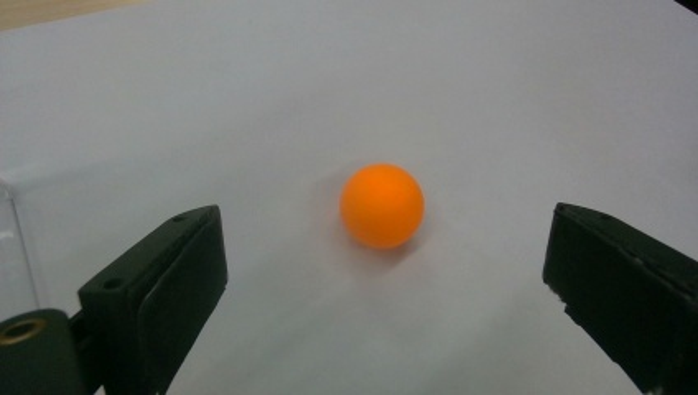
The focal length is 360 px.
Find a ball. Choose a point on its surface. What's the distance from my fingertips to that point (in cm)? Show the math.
Where the fingertips would meet: at (379, 221), depth: about 11.4 cm
Ball: at (382, 204), depth: about 15.6 cm
Forward = object depth - fingertip depth = 15.6 - 11.4 = 4.2 cm
Right of the fingertips: about 0.5 cm
Down from the fingertips: about -0.4 cm
Total distance = sqrt(forward^2 + right^2 + down^2) = sqrt(4.2^2 + 0.5^2 + (-0.4)^2) = 4.2 cm
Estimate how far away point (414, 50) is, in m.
0.269
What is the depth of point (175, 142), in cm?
19.8
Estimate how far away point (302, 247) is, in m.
0.177
